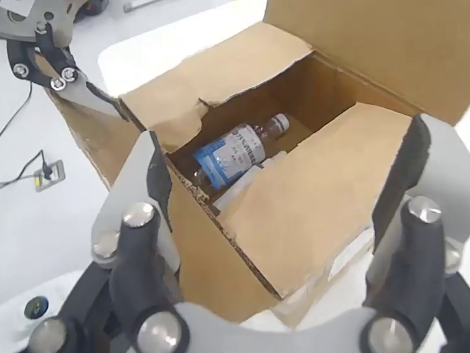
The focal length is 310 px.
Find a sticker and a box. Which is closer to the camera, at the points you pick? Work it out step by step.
Sticker: pixel (226, 158), depth ≈ 41.3 cm
Box: pixel (351, 30), depth ≈ 34.3 cm
Compare the depths: 34.3 < 41.3
Answer: box
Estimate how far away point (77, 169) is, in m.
1.233
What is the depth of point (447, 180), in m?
0.081
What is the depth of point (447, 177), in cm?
8.2
